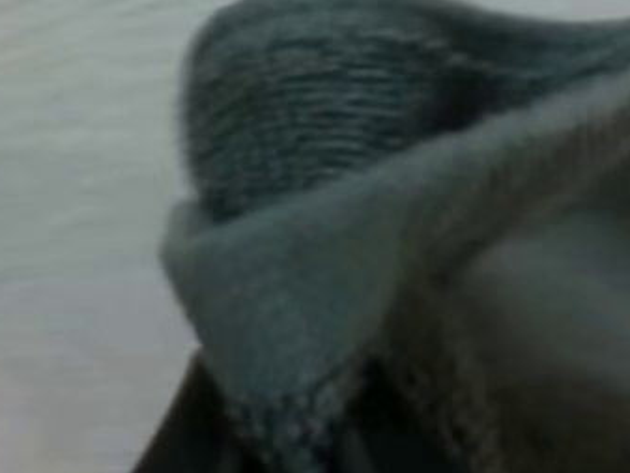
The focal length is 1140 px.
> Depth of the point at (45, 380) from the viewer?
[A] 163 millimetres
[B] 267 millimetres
[B]
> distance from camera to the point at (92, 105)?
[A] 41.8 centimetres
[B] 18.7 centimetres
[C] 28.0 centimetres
[C]
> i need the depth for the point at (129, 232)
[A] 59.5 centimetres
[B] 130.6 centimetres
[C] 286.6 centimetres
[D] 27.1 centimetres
[D]
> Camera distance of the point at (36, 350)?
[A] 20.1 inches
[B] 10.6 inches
[B]
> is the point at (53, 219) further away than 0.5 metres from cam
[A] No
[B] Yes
[A]
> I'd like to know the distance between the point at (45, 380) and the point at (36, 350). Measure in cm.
0.8 centimetres.
